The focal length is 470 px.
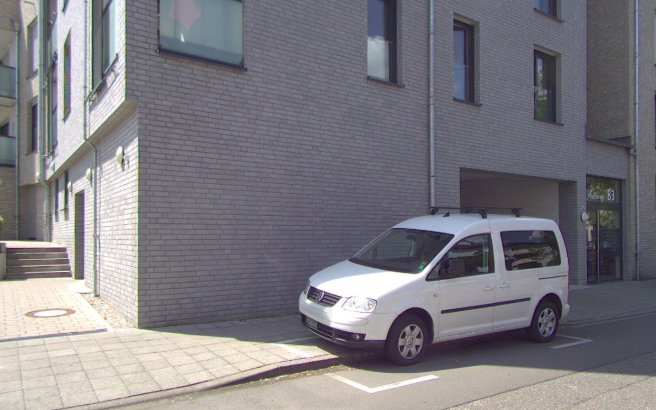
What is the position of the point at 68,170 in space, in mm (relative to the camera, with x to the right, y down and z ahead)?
(-7141, -908, 12516)

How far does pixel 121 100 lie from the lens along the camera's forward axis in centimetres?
723

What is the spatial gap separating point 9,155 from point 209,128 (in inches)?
607

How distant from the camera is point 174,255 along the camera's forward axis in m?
7.16

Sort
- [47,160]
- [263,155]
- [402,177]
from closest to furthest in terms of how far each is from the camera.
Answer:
[263,155] < [402,177] < [47,160]

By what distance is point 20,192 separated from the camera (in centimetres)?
1854

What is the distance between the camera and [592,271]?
15715 mm

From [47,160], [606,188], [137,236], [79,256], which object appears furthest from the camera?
[606,188]

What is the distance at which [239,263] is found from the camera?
7.86 m

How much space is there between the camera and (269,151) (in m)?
8.31

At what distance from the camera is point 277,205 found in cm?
832

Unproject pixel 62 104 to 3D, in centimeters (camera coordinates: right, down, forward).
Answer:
(-729, -266, 1260)

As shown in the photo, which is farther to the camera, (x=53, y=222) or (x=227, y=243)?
(x=53, y=222)

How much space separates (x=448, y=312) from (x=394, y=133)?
4950 millimetres

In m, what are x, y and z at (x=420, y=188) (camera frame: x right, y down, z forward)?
(2.03, -0.33, 10.62)

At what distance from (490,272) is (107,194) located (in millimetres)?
6613

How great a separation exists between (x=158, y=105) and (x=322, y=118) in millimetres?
3155

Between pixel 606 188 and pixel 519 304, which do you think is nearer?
pixel 519 304

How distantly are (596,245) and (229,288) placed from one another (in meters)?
13.4

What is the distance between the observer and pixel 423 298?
5.83 metres

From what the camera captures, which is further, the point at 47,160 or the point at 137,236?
the point at 47,160

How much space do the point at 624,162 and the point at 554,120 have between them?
471 cm

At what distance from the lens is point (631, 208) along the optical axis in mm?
16854
